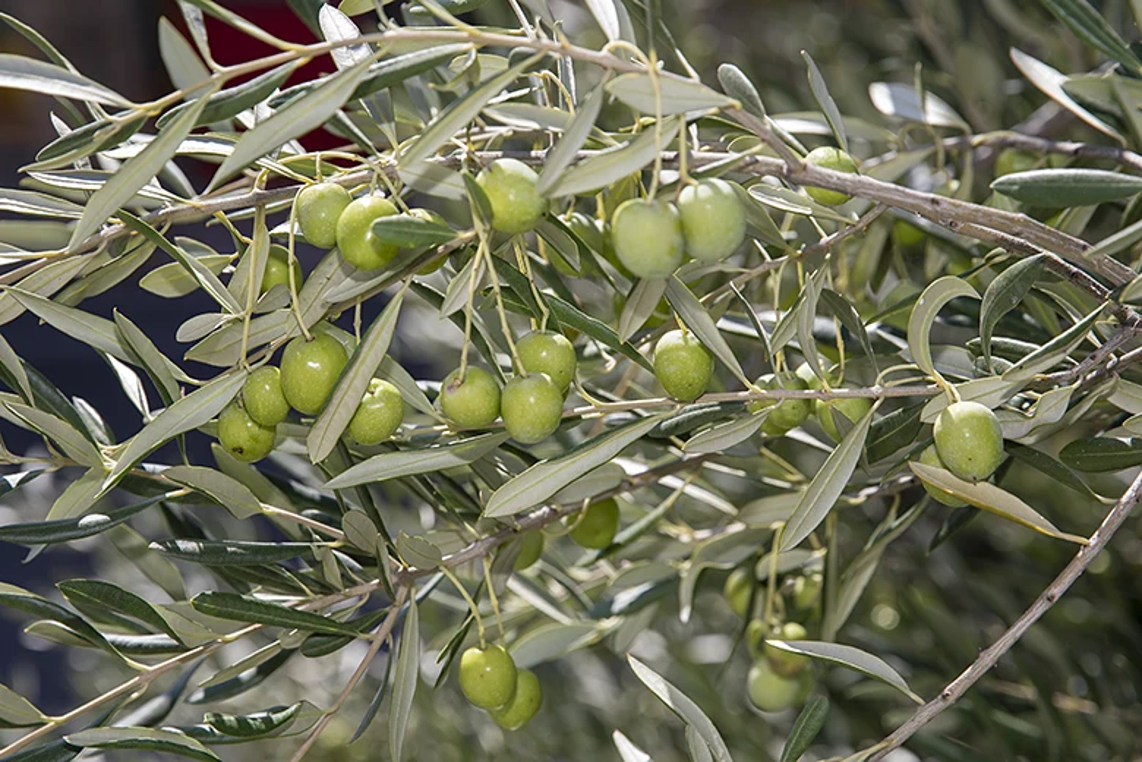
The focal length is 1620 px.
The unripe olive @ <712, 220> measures 0.8 in across.
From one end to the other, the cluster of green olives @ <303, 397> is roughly 1.9 in.
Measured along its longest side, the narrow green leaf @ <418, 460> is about 2.0 in.
